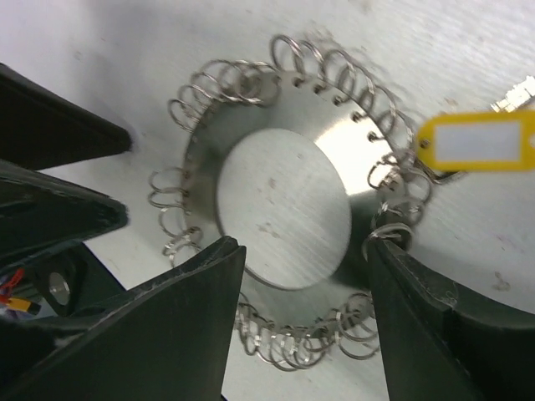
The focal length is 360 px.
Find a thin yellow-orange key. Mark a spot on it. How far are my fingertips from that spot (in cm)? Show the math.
Where the fingertips would meet: pixel (304, 244), depth ≈ 14.9 cm
Thin yellow-orange key: pixel (490, 141), depth ≈ 13.7 cm
Ahead = object depth - fingertip depth = 13.7 - 14.9 = -1.2 cm
Right of the fingertips ≈ 7.1 cm
Down from the fingertips ≈ -4.0 cm
Distance = √(ahead² + right² + down²) = √((-1.2)² + 7.1² + (-4.0)²) = 8.2 cm
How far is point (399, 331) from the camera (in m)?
0.101
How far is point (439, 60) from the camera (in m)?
0.142
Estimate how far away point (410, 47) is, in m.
0.146
